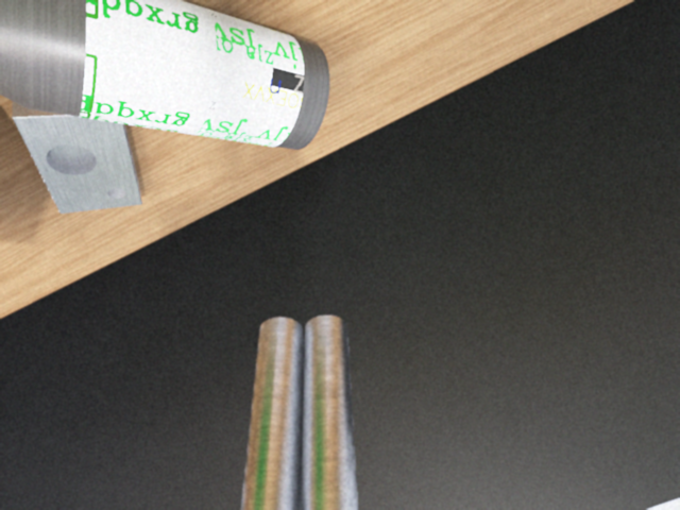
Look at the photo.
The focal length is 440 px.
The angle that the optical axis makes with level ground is 27 deg.
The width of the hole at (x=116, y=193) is 0.01 meters.
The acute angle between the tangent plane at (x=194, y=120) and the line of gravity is 79 deg.
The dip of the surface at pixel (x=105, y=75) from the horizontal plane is 18 deg.
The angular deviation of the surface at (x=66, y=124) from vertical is 90 deg.
